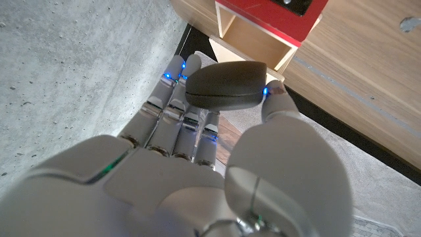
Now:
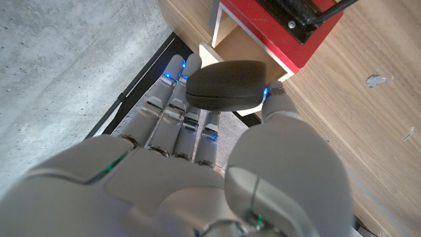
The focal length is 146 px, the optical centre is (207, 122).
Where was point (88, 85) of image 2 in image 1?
[131, 94]
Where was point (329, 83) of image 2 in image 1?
[357, 37]
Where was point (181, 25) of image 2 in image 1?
[194, 15]
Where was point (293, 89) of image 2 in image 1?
[318, 52]
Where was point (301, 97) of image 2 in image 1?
[329, 57]
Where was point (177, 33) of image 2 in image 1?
[191, 24]
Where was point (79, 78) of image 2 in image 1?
[123, 90]
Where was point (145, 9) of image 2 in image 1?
[160, 12]
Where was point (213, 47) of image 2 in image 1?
[221, 37]
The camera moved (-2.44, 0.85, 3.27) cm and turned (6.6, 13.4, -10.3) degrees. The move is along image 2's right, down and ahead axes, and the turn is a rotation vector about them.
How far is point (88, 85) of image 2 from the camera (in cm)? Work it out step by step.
Match in image 1: (131, 94)
Lens distortion: small
With the camera's turn undone = (131, 94) rotated by (-6.6, -13.4, 10.3) degrees = (89, 90)
Parallax in y = 90 - 85 = 5 px, too small to triangulate
Depth ≈ 53.2 cm
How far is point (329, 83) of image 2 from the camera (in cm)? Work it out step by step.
Match in image 1: (357, 37)
Lens distortion: small, but non-square pixels can throw off triangulation
Depth ≈ 25.3 cm
